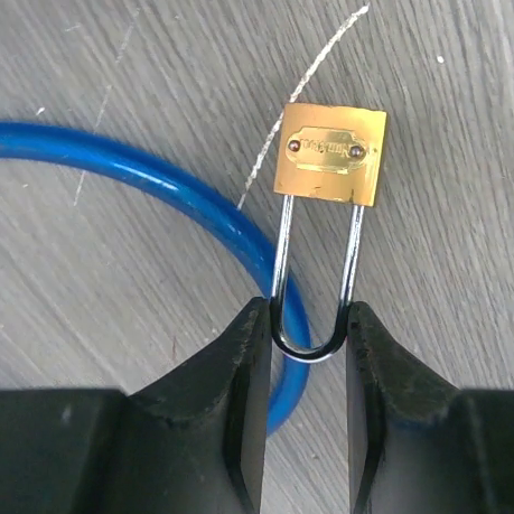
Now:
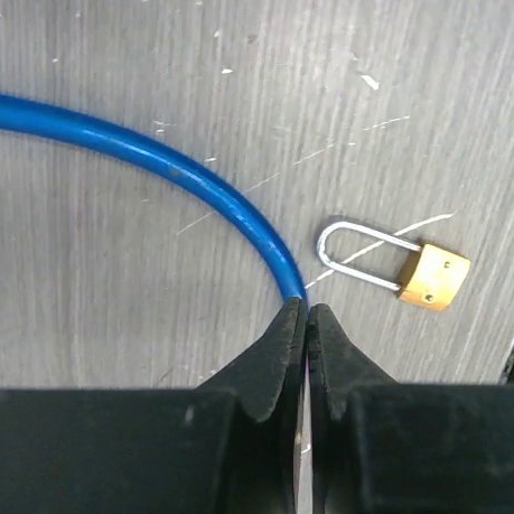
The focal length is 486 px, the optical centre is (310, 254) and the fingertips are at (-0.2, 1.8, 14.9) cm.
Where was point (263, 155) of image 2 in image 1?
[79, 72]
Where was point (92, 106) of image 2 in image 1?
out of view
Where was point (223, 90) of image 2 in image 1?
out of view
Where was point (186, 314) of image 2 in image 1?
[145, 281]
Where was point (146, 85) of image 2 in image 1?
out of view
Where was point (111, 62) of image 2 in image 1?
out of view
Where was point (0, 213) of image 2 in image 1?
out of view
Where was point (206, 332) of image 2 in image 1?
[177, 292]
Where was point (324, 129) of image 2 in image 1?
out of view
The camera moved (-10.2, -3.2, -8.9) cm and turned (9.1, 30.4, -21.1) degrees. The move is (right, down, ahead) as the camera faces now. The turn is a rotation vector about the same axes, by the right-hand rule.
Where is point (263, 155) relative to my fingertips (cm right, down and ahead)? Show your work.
In image 1: (79, 72)
Lens distortion: small
With the camera's turn undone = (79, 72) rotated by (-9.1, -30.4, 21.1) degrees = (-220, -65)
Shift in x = -220 - 263 = -483 px
Pixels from centre = -220 - 310 = -530 px
Depth = (focal length * move right - pixels from centre * move ahead) / shift = (486 * (-10.2) - (-530) * (-8.9)) / (-483) = (-4957.2 - 4717) / (-483) = -9674.2 / (-483) = 20.0 cm
Right of the camera = (x - centre x) * depth / focal length = (263 - 310) * 20.0 / 486 = -1.9 cm
Down from the camera = (y - centre y) * depth / focal length = (155 - 254) * 20.0 / 486 = -4.1 cm
From the fingertips = (right, down, depth) - fingertips = (-1.9, -4.1, 20.0) - (-0.2, 1.8, 14.9) = (-1.7, -5.9, 5.1) cm
Between the fingers? no
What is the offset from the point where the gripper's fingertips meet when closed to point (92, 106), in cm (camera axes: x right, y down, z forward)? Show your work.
In image 1: out of view, so can't triangulate
Depth ≈ 18.0 cm
Right of the camera = (x - centre x) * depth / focal length = (92 - 310) * 18.0 / 486 = -8.1 cm
Down from the camera = (y - centre y) * depth / focal length = (106 - 254) * 18.0 / 486 = -5.5 cm
From the fingertips = (right, down, depth) - fingertips = (-8.1, -5.5, 18.0) - (-0.2, 1.8, 14.9) = (-7.9, -7.3, 3.1) cm
Between the fingers? no
